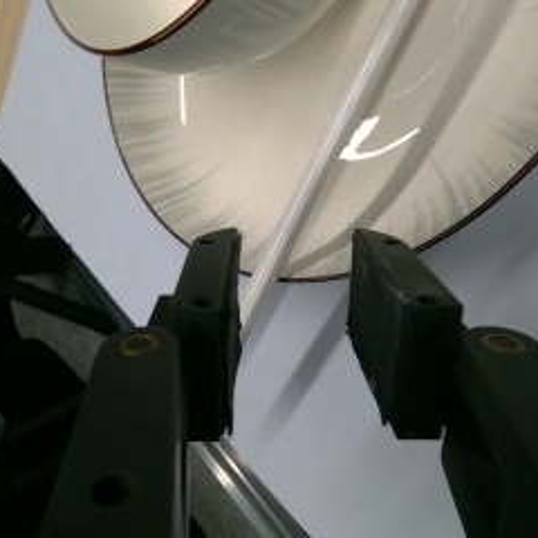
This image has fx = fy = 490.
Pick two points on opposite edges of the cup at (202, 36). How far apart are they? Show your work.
Actual span ≈ 6.5 cm
Edges: (70, 36), (297, 36)
Span in pixels = 297 − 70 = 227 px
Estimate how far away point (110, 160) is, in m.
0.246
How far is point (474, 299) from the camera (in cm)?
14.3
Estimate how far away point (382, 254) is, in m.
0.089
